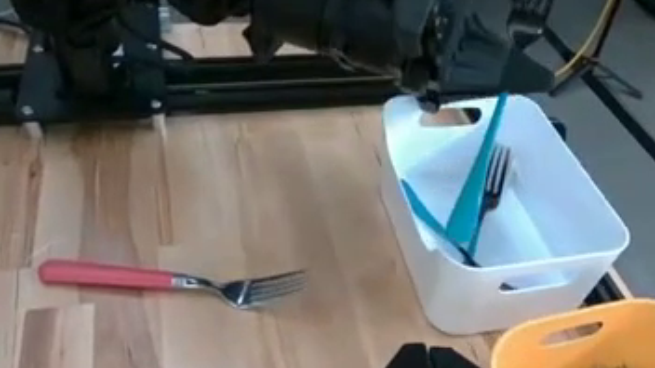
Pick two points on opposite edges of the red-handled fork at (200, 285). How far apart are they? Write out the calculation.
Physical size ≈ 18.0 cm
Edges: (41, 279), (297, 290)
Apparent size = √((297 − 41)² + (290 − 279)²) = 256 px
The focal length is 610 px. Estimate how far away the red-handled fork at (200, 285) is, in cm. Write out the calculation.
Depth = focal length × physical size / apparent size = 610 × 18.0 / 256 = 42.9 cm
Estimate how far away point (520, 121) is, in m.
0.529
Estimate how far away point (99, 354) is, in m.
0.393
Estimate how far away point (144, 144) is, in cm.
54.5
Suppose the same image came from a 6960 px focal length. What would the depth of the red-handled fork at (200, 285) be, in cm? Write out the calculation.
Depth = focal length × physical size / apparent size = 6960 × 18.0 / 256 = 489.4 cm
